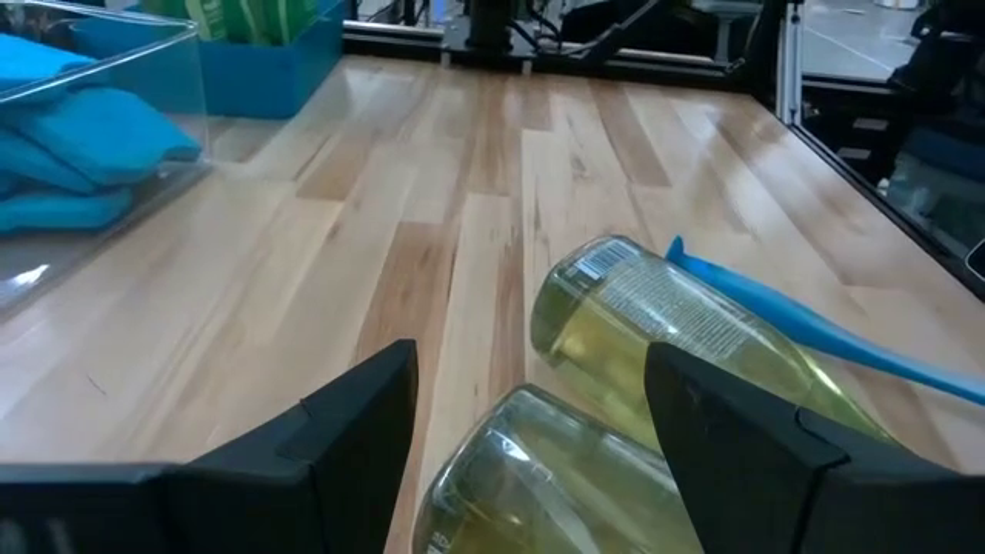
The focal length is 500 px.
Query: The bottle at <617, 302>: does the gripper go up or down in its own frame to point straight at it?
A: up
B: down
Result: B
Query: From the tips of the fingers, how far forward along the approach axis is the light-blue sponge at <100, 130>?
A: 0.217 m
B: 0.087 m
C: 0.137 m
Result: A
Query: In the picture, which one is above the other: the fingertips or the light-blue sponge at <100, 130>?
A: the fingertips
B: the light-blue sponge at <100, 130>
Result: B
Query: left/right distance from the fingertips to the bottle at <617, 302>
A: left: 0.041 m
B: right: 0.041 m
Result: B
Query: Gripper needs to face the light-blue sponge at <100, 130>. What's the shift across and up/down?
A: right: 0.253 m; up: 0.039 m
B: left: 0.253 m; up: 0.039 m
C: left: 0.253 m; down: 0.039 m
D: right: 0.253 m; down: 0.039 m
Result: B
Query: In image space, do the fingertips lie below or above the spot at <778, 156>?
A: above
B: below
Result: B
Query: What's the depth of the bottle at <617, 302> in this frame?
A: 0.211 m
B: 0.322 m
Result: A
